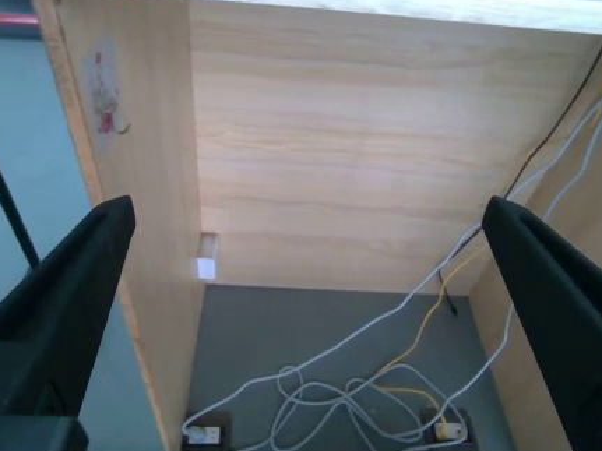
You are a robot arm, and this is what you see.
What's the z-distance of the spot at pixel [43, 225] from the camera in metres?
1.413
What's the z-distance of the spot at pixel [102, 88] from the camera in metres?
0.398
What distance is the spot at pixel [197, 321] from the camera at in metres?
1.145
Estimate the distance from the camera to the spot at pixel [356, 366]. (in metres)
1.151
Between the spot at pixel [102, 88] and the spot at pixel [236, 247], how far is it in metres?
0.782
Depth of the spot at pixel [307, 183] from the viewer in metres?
1.029
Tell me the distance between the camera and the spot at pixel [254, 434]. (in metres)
1.026
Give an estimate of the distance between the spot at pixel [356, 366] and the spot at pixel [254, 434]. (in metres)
0.287
